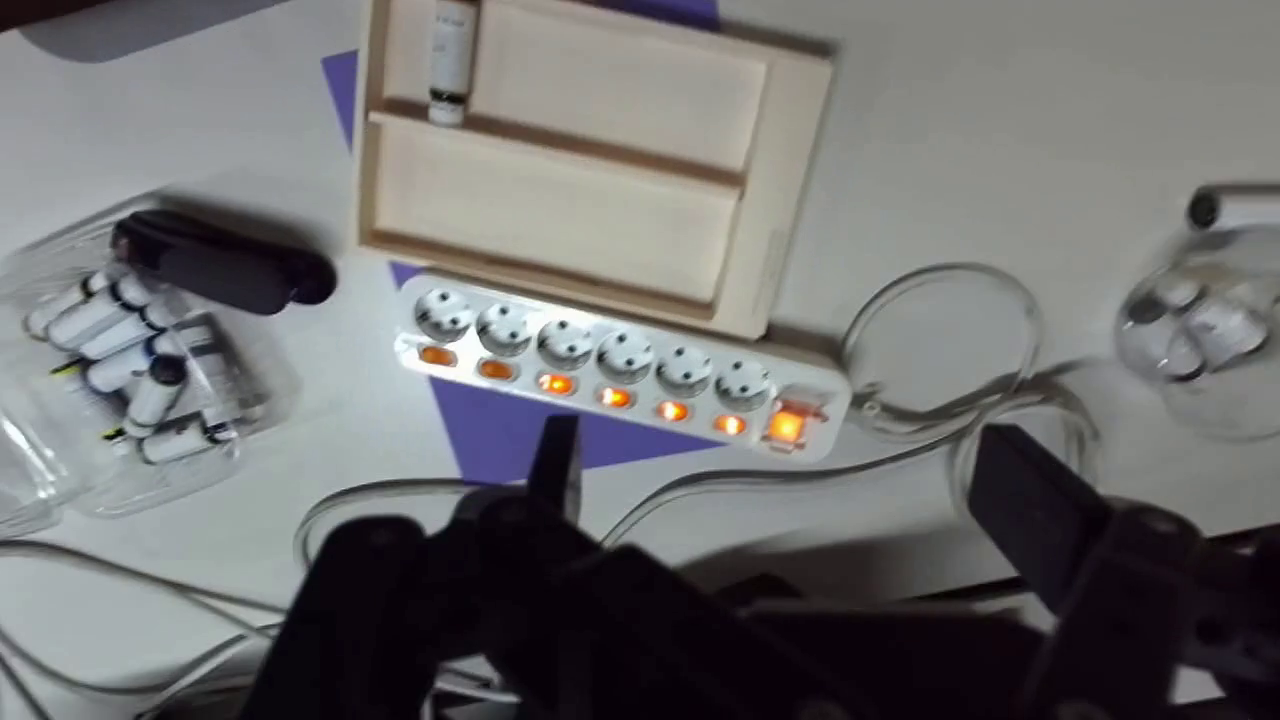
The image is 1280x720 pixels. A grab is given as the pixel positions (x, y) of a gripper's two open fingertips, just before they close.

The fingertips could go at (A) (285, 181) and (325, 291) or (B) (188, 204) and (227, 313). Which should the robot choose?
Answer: B

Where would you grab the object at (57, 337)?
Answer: [[154, 197], [168, 288]]

